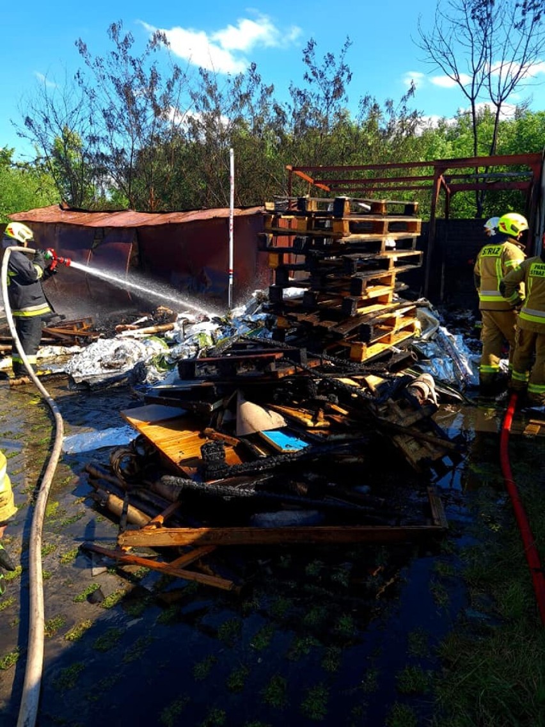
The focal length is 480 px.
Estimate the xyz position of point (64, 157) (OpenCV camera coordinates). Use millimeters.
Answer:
(-7749, -7677, 17766)

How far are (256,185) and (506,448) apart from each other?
46.3ft

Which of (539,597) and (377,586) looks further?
(377,586)

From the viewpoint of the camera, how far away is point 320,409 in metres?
4.44

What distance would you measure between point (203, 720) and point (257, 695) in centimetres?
26

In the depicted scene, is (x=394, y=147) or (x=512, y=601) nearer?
(x=512, y=601)

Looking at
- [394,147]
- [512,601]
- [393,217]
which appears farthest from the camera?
[394,147]

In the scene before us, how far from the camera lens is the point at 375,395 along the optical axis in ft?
15.1

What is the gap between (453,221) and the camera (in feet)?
27.8

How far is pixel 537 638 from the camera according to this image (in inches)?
91.4

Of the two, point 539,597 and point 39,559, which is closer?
point 539,597

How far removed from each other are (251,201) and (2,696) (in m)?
15.9

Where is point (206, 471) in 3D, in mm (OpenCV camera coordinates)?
(-490, 806, 3559)

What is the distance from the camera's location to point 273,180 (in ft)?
53.4

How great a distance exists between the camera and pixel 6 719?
2166mm

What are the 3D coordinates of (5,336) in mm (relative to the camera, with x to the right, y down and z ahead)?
(-5064, -503, 9023)

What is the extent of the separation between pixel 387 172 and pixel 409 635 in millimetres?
16348

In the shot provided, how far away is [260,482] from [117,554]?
3.63ft

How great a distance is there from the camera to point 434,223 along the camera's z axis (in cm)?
821

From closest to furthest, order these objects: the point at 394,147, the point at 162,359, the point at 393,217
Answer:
1. the point at 393,217
2. the point at 162,359
3. the point at 394,147

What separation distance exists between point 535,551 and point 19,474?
14.4ft

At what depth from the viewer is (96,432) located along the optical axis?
5395mm

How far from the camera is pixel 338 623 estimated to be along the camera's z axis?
260 cm
